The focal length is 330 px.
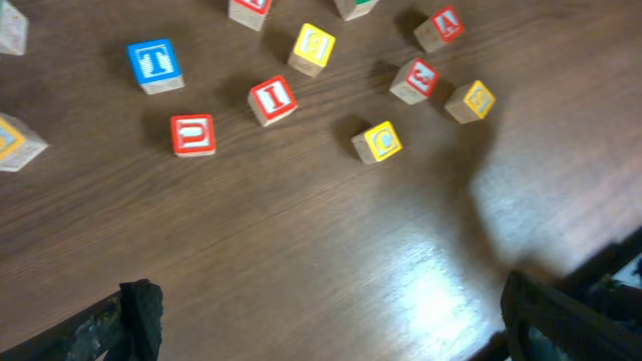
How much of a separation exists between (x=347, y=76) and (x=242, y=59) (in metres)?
0.104

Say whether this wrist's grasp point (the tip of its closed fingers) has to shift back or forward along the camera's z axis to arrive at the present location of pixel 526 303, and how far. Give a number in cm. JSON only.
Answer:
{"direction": "back", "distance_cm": 1.8}

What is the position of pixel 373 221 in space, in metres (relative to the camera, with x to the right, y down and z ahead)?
(0.053, 0.041, 0.336)

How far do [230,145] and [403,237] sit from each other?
20.0 cm

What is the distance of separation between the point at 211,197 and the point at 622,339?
0.905 ft

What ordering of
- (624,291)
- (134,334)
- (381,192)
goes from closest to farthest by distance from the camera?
1. (134,334)
2. (381,192)
3. (624,291)

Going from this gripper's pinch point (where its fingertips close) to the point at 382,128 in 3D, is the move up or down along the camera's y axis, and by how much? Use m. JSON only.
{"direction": "up", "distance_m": 0.083}

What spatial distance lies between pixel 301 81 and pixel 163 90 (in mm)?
123

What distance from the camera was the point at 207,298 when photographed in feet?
0.937

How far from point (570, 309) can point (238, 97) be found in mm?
282

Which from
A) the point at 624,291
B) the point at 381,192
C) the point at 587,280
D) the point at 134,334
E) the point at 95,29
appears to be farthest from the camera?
the point at 587,280

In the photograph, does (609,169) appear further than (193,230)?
Yes

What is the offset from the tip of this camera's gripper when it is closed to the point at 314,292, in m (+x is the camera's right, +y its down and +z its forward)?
(-0.006, 0.074, 0.220)

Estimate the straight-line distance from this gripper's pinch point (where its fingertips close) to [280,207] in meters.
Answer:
0.215

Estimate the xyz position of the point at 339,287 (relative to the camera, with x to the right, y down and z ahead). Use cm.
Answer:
(1.8, 10.5, 32.3)

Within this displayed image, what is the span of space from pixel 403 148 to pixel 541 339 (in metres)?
0.285

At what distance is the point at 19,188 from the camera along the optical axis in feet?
0.807

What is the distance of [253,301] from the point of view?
29.7 cm

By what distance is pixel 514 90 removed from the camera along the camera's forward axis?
396 mm

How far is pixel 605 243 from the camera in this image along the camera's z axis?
0.441 meters

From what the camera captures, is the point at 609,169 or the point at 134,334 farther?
the point at 609,169

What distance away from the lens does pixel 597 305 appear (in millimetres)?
390

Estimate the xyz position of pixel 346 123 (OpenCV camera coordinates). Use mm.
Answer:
(25, -58, 328)

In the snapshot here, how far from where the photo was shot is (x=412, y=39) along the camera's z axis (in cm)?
35.4

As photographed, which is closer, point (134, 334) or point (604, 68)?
point (134, 334)

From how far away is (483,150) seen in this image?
0.380 meters

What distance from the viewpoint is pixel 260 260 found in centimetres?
30.0
